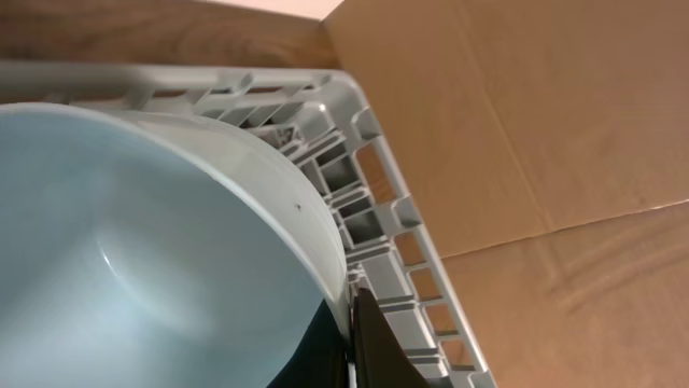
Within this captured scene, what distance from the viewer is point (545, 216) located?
0.427 metres

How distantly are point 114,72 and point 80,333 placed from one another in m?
0.125

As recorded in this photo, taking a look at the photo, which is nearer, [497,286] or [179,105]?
[179,105]

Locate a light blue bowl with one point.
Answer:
(130,248)

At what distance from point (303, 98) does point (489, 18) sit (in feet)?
0.820

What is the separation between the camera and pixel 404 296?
358 mm

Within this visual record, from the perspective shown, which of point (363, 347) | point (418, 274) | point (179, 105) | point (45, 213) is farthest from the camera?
point (418, 274)

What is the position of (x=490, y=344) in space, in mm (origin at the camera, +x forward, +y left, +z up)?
(515, -221, -225)

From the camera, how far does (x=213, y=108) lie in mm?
250

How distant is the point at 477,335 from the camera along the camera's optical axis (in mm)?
523

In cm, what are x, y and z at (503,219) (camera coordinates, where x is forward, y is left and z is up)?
(45.6, -21.2, -3.5)

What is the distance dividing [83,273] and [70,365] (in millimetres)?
32

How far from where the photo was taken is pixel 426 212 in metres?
0.512

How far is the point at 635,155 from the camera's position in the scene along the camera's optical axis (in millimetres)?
364

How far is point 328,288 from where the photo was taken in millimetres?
78

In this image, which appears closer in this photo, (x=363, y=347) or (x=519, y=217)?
(x=363, y=347)

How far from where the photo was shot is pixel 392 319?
367 millimetres

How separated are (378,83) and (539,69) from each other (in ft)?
0.673
